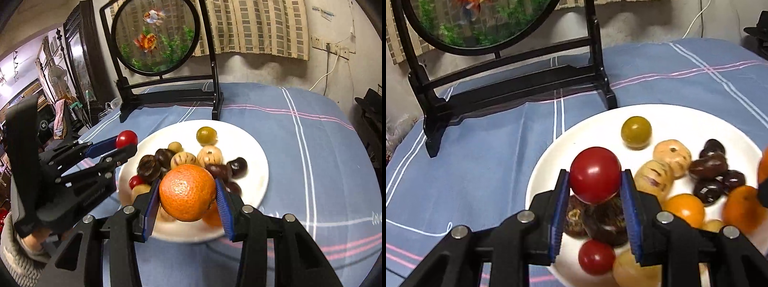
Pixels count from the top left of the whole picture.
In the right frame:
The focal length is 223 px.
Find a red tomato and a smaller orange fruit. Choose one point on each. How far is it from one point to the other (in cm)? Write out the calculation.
Red tomato: at (595, 175), depth ≈ 10.8 cm
Smaller orange fruit: at (744, 209), depth ≈ 14.5 cm
Offset in the image plane ≈ 13.6 cm
Depth offset = 14.5 − 10.8 = 3.7 cm
Straight-line distance = √(offset in the image plane² + depth offset²) = √(13.6² + 3.7²) = 14.1 cm
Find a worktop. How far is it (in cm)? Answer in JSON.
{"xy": [467, 160], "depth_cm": 29.5}
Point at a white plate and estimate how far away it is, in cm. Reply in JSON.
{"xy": [719, 123], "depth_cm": 25.3}
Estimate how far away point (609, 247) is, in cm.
15.1
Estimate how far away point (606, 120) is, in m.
0.294
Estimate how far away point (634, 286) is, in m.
0.119
